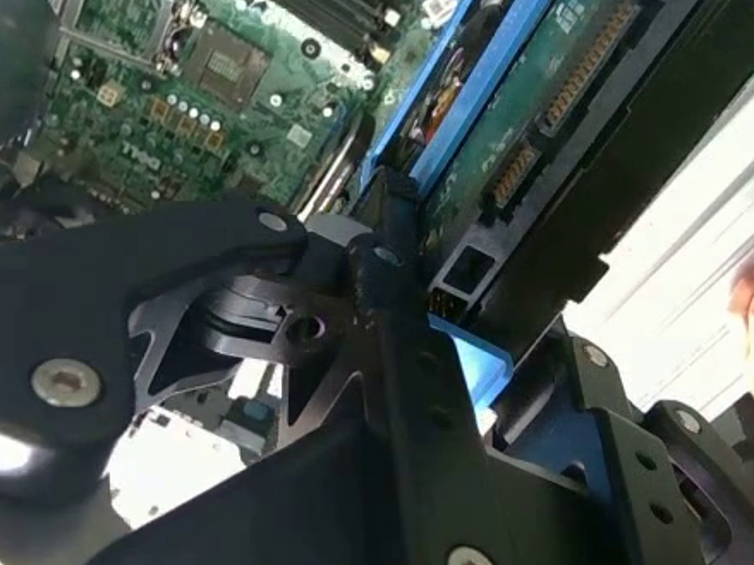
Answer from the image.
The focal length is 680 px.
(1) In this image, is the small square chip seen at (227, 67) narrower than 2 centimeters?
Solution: nope
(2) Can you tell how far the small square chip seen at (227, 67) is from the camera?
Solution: Approximately 40.3 centimeters.
